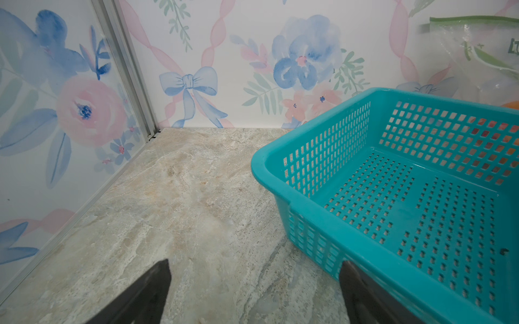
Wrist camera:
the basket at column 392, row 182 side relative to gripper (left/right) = right
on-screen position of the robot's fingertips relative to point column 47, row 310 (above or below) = above
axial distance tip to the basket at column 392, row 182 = 19 cm
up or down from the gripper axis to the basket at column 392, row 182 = down
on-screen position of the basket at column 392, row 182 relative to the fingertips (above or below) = above
